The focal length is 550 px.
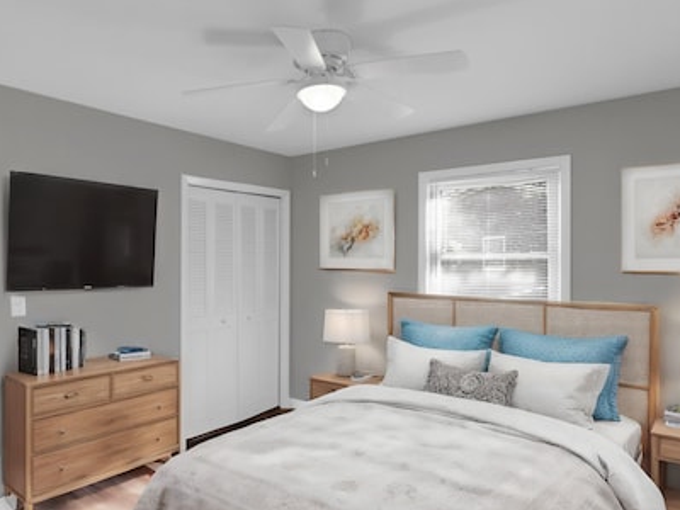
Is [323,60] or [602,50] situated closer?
[323,60]

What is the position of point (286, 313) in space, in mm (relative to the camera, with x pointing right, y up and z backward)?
(-529, -565, -5238)

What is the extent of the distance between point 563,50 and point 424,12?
90 cm

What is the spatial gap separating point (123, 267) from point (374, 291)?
2117 millimetres

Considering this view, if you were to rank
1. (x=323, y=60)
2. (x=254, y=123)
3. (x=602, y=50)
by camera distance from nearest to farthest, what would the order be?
(x=323, y=60), (x=602, y=50), (x=254, y=123)

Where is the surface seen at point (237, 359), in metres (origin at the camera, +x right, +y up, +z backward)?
(-0.92, -0.93, -4.77)

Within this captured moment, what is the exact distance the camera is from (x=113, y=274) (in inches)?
140

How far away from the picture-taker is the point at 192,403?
14.3 ft

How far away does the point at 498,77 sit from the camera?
127 inches

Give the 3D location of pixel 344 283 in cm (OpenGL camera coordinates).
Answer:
(2, -25, -493)

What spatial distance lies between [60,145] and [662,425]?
3931mm

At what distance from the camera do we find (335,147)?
4.90m

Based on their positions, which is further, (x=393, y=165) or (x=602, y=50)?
(x=393, y=165)

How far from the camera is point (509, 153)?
163 inches

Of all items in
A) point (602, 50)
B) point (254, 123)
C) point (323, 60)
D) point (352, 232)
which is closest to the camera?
point (323, 60)

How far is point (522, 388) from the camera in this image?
3.32 m

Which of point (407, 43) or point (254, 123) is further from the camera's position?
point (254, 123)

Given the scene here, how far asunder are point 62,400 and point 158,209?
160 cm

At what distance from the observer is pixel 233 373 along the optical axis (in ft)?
15.6

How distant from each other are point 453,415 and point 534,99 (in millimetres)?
2044

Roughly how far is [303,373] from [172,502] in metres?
2.91

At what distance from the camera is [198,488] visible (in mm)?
2253

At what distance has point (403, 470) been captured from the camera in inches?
92.4
